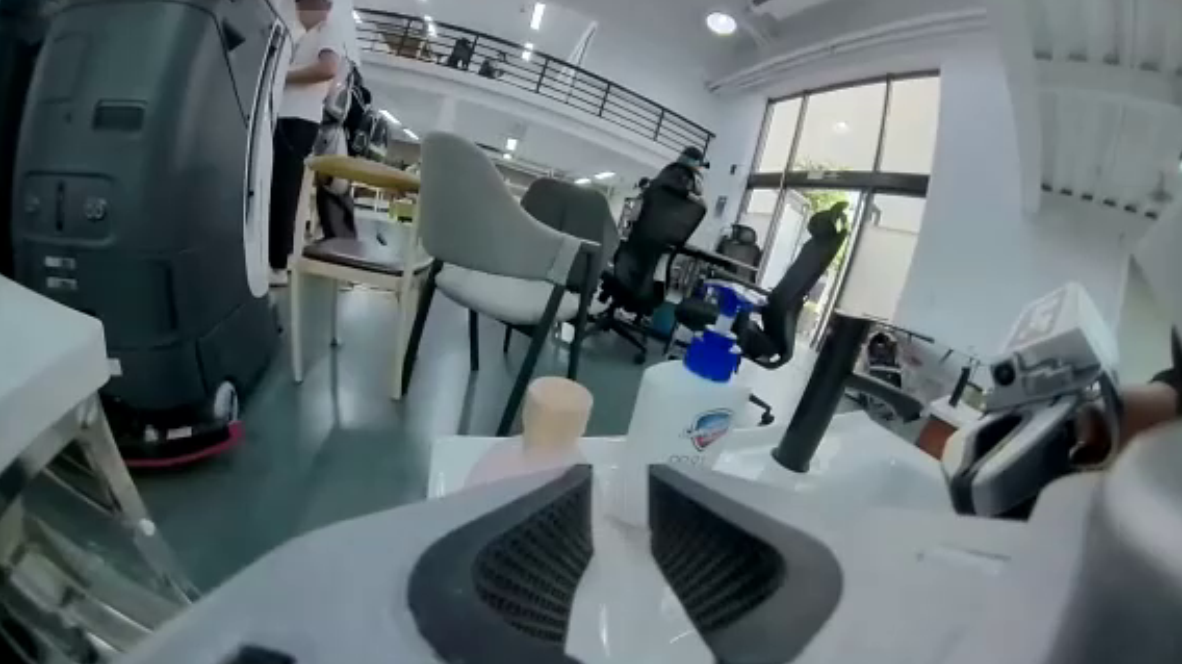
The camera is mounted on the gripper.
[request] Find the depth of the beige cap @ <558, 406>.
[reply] 13 centimeters
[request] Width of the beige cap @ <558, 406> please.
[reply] 3 centimeters
